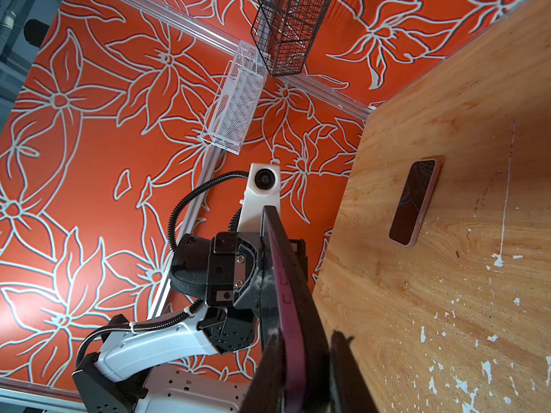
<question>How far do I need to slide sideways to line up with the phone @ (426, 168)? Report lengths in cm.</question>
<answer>Seen from the wrist camera, the phone @ (426, 168) is offset from the fingertips by 21.5 centimeters right.</answer>
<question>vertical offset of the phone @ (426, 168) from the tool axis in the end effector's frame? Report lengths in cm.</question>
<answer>The gripper's vertical error to the phone @ (426, 168), expressed in its own frame, is 8.0 centimeters down.</answer>
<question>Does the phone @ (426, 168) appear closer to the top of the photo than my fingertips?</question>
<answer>Yes.</answer>
